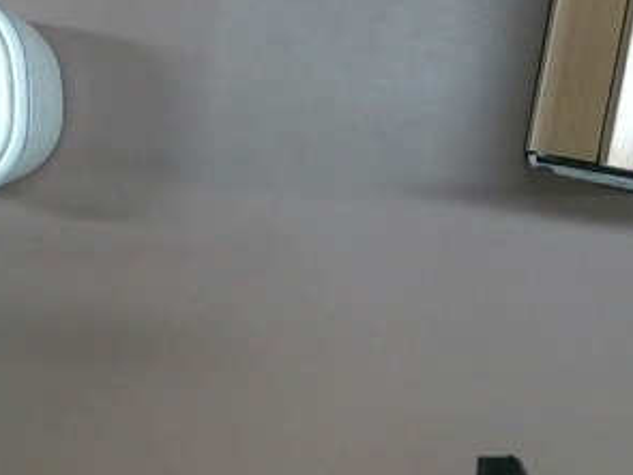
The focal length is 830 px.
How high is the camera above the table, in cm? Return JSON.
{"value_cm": 64.9}
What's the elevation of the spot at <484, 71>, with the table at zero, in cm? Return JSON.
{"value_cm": 0.0}
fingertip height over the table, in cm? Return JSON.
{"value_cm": 49.7}
